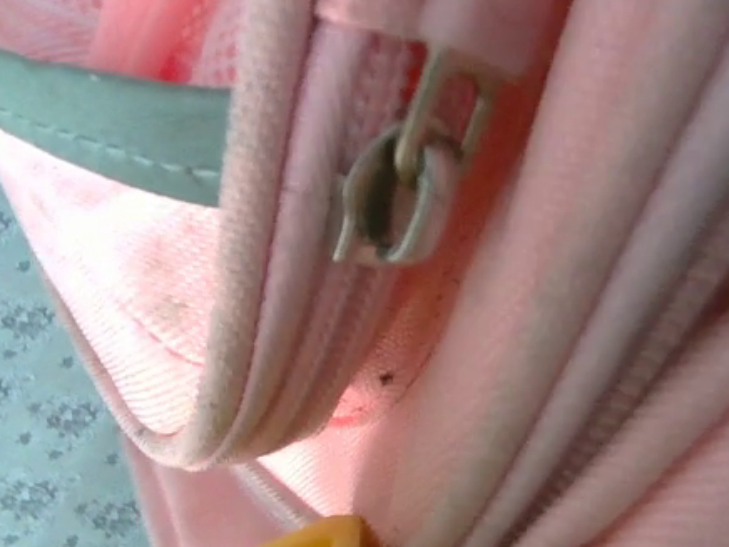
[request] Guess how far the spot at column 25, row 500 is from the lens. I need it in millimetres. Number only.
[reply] 677
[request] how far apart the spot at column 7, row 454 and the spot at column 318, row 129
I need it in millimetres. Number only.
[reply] 740
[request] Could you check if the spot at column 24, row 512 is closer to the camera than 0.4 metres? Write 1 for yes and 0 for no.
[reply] 0
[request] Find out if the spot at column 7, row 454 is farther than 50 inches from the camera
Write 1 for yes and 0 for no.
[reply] 0
